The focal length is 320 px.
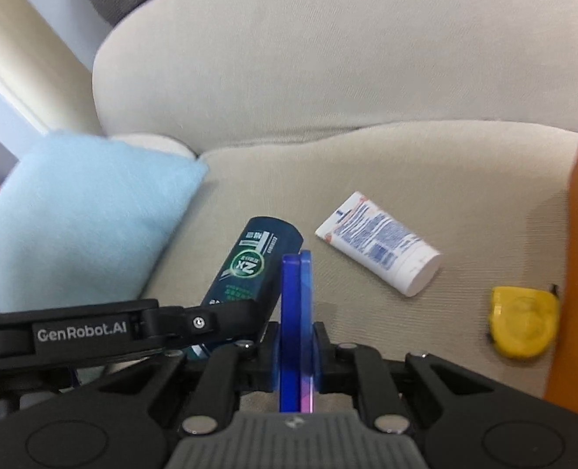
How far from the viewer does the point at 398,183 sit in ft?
1.034

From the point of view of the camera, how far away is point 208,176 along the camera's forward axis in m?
0.469

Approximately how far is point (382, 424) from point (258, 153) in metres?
0.427

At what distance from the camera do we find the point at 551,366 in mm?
165

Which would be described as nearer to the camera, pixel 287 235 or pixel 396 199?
pixel 287 235

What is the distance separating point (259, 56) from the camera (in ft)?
1.330

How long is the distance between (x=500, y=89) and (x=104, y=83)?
69.5cm

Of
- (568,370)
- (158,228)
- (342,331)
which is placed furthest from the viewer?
(158,228)

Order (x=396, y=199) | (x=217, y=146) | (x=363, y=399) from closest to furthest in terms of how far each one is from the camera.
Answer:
(x=363, y=399) → (x=396, y=199) → (x=217, y=146)

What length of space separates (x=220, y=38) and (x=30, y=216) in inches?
14.07

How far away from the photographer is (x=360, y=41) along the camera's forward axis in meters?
0.341

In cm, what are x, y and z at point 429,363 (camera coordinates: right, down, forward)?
(3.9, 3.5, 8.0)

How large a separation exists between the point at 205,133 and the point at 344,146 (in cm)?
26.4

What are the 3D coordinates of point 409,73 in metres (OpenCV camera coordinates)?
(0.141, -0.195, 0.341)

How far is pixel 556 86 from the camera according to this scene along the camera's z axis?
0.838ft

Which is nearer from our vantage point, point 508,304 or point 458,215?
point 508,304

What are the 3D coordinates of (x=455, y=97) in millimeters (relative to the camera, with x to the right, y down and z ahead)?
(196, -167, 332)

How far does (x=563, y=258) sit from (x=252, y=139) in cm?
43.8

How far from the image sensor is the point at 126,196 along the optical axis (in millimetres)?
360

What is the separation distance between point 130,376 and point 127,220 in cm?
32.5

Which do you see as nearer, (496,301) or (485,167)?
(496,301)

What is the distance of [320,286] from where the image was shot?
292 millimetres

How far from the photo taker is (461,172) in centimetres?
28.9
